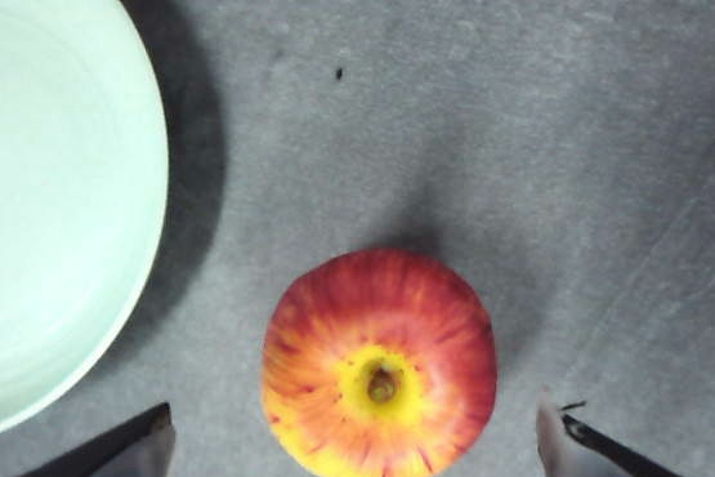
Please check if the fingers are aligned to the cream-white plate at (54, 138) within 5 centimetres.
no
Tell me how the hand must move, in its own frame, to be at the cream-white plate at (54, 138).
11.8 centimetres left, 5.2 centimetres up and 12.0 centimetres forward
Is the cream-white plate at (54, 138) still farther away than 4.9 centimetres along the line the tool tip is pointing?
yes
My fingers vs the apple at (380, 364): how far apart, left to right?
0.6 centimetres right
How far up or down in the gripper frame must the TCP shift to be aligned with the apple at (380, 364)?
0.2 centimetres up
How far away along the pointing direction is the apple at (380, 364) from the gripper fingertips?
2.4 centimetres
